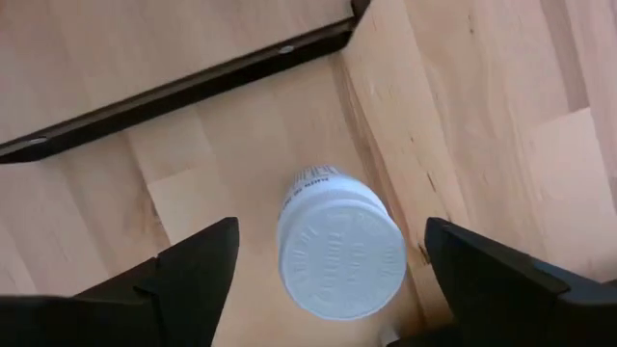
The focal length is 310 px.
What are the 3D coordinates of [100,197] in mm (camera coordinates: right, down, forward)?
(-128, 14, 195)

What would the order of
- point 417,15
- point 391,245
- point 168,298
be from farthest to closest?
1. point 417,15
2. point 391,245
3. point 168,298

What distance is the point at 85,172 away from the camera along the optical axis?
0.193 meters

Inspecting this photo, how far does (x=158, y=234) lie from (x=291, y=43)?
0.142 meters

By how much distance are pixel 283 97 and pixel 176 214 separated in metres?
0.099

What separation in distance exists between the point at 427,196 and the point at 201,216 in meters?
0.144

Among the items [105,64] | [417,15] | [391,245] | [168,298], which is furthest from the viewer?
[417,15]

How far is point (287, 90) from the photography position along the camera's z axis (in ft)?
0.624

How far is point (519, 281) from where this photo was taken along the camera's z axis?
2.63 inches

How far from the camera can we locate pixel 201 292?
0.078 metres

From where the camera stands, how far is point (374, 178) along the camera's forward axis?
0.198m

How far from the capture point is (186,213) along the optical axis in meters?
0.197

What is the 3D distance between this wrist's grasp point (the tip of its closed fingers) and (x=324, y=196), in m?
0.012

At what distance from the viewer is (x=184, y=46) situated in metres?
0.146

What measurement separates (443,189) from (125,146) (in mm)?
200

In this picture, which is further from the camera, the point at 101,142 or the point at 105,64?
the point at 101,142

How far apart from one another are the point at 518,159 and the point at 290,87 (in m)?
0.151

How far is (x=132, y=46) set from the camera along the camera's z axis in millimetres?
145

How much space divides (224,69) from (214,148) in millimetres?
58

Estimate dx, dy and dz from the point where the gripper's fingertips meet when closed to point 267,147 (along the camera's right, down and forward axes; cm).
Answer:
(-3.5, -3.5, 8.5)

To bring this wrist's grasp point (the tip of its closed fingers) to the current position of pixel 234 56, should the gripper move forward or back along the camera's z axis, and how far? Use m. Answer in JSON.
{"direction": "forward", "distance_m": 0.038}

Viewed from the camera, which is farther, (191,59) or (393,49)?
(393,49)

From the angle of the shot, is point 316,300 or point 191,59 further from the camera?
point 191,59

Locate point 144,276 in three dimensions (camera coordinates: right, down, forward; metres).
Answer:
(-0.034, 0.021, 0.065)

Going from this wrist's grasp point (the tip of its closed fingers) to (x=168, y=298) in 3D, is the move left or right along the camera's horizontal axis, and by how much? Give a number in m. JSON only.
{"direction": "left", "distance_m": 0.038}

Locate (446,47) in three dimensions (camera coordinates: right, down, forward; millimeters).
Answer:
(85, -78, 191)

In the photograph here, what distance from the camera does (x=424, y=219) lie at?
0.202m
